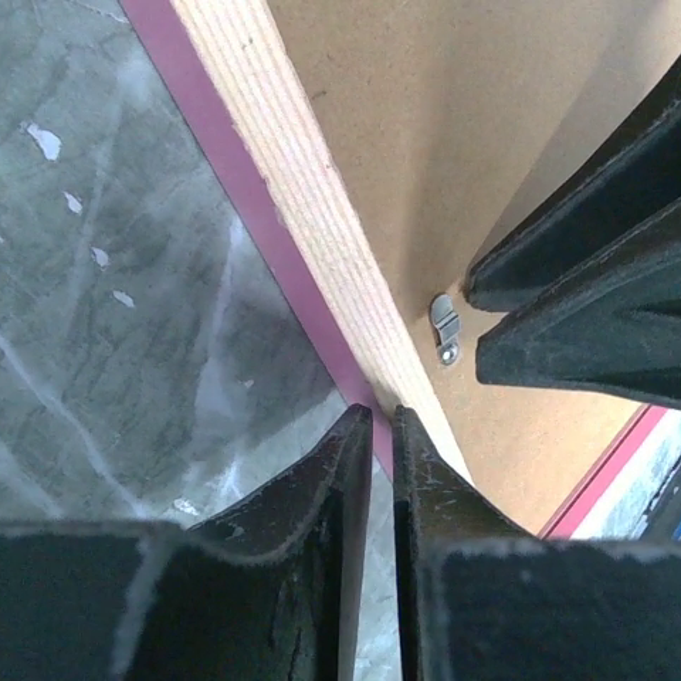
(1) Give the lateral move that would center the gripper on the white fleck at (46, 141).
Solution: 5.4cm to the left
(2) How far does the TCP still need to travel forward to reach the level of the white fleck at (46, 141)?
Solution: ~0.8cm
